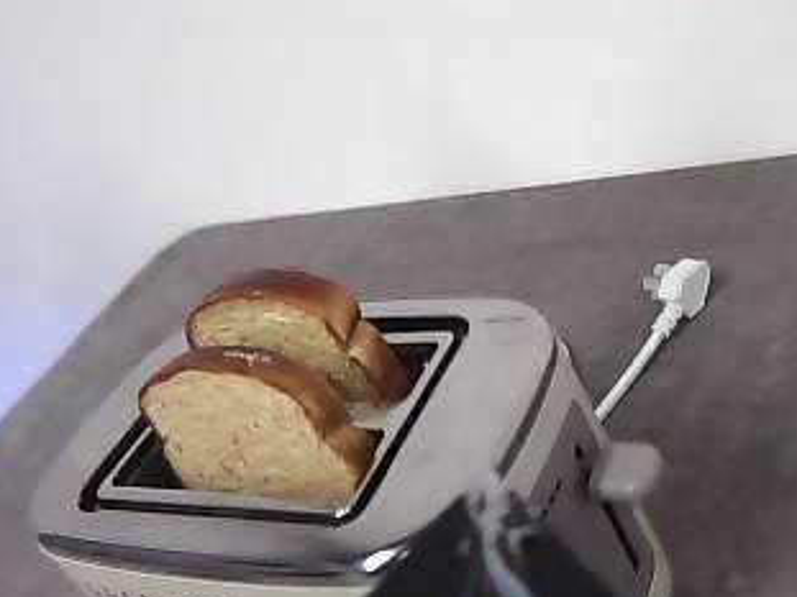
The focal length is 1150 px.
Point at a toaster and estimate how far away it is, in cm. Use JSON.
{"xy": [221, 585], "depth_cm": 46.1}
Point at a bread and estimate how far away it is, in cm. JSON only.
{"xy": [249, 421], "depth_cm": 47.6}
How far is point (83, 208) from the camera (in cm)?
123.7
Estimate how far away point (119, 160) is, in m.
1.159
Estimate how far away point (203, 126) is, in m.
1.082
